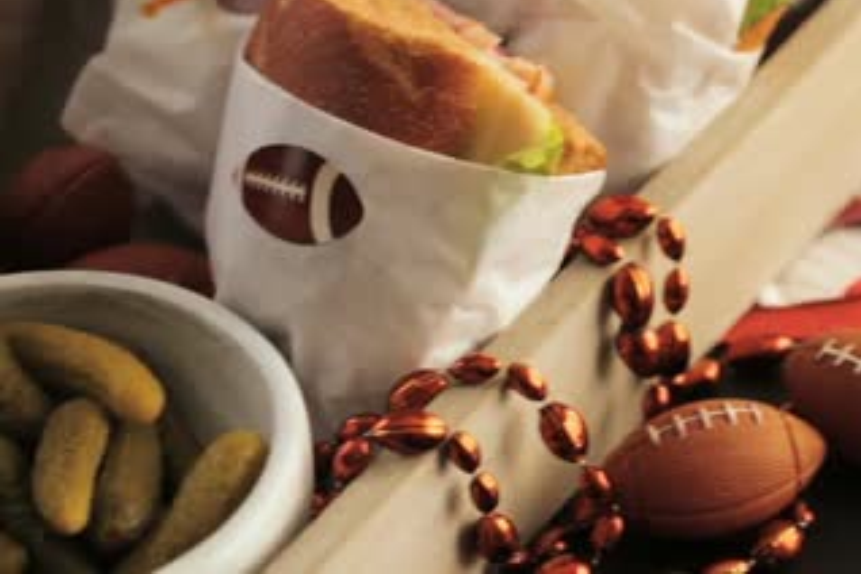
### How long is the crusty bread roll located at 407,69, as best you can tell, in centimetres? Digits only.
9.3

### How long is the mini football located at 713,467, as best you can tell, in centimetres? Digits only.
5.4

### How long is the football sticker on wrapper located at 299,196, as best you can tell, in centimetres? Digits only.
3.3

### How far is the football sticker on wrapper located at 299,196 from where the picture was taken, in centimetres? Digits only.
85.5

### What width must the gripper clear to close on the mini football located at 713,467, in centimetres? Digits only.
3.4

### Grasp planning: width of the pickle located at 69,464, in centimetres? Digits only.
1.6

